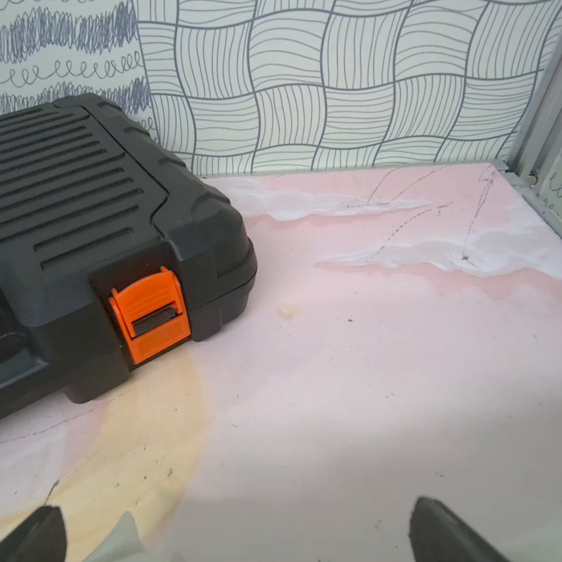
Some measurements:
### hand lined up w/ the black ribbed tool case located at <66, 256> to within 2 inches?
No

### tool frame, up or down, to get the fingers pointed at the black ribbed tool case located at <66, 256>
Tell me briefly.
The gripper should go up.

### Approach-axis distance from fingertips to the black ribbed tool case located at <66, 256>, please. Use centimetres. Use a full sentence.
Measured along the approach axis, the fingertips are short of the black ribbed tool case located at <66, 256> by 11.8 centimetres.

